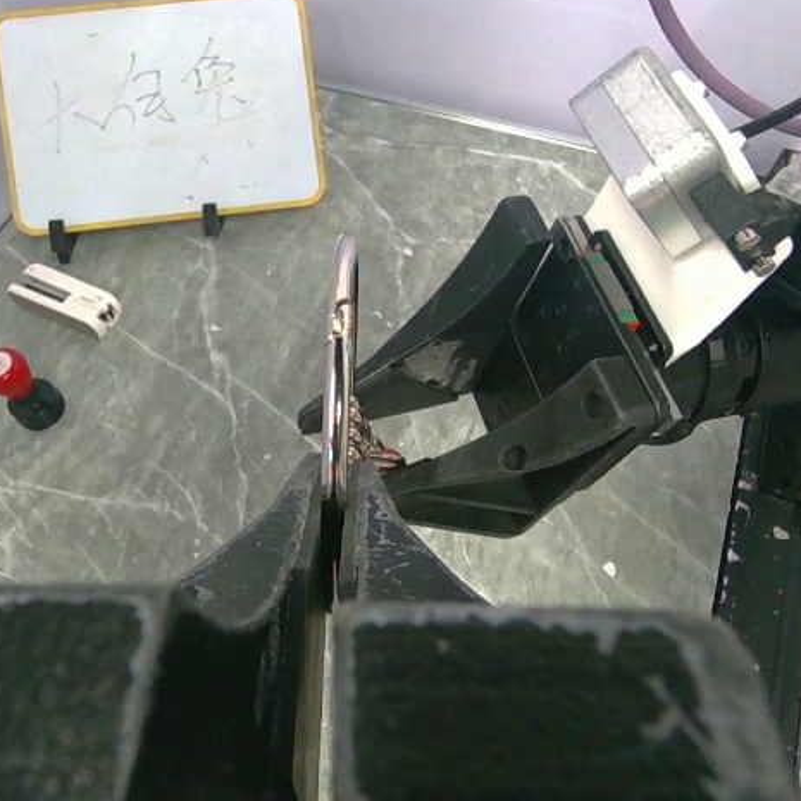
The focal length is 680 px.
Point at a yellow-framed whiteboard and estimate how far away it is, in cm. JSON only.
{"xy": [150, 111], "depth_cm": 64.2}
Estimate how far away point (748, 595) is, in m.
0.470
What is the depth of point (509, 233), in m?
0.218
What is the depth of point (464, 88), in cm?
77.0
